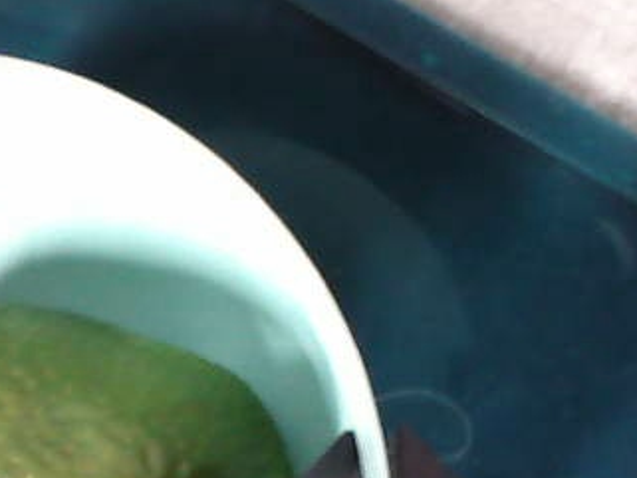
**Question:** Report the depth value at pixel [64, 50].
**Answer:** 17.3 cm

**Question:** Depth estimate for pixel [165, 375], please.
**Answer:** 13.2 cm

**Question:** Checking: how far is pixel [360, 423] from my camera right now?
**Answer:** 10.6 cm

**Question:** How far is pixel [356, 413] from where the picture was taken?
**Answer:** 10.6 cm

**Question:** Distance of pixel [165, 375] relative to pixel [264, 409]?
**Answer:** 1.9 cm

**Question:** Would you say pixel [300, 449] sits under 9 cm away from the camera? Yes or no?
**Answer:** no

